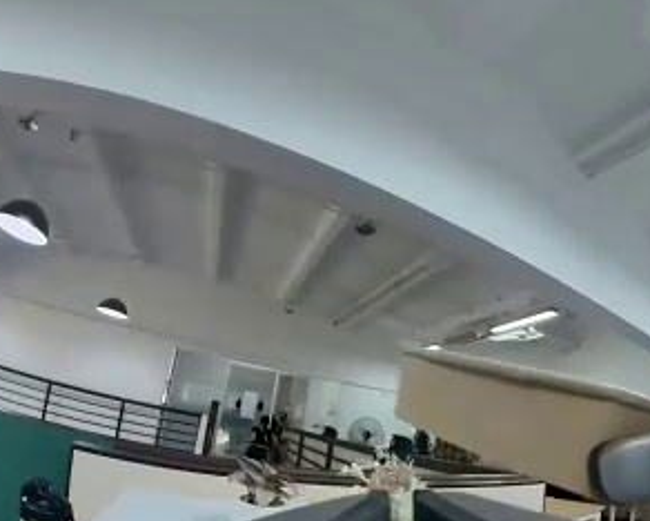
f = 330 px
which is nearer, the spot at 626,292 or the spot at 377,424
the spot at 626,292

which is nearer, the spot at 370,277 or the spot at 535,303
the spot at 535,303

which is nearer, the spot at 159,183 or the spot at 555,170
the spot at 555,170

how far the spot at 626,292 from the spot at 370,277
Round it.
11 feet

